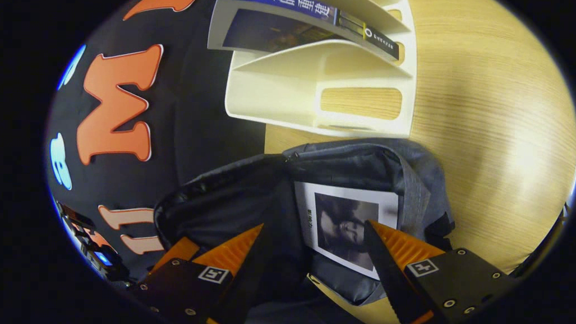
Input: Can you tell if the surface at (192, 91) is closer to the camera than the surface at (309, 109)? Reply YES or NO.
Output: NO
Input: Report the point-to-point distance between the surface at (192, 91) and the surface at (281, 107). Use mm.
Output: 305
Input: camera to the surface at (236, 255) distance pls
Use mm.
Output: 99
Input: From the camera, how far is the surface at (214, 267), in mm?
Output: 75
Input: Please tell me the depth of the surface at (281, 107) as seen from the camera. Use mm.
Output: 297
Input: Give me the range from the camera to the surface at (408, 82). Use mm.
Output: 166
